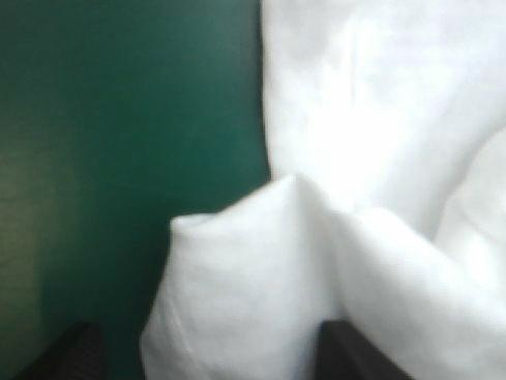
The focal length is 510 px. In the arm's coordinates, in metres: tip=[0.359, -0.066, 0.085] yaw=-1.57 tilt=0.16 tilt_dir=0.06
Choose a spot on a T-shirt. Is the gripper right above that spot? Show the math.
T-shirt: pixel (236, 281)
Where the gripper would land: (217, 357)
Gap right in the image ~ 0.004 m
Gap up in the image ~ 0.021 m
Image right, in the arm's axes = (cos(yaw), sin(yaw)) = (cos(-1.57), sin(-1.57)) = (0.001, -1.000)
Image up, in the arm's axes = (-sin(yaw), cos(yaw)) = (1.000, 0.001)
Move = gap right * image right + gap up * image up = 0.004 * (0.001, -1.000) + 0.021 * (1.000, 0.001) = (0.021, -0.004) m
Target = tip + move = (0.359, -0.066) + (0.021, -0.004) = (0.380, -0.070) m
Distance to move = sqrt(0.021**2 + (-0.004)**2) = 0.021 m
Lined up (within 0.02 m)? 0.021 >= 0.02, so no
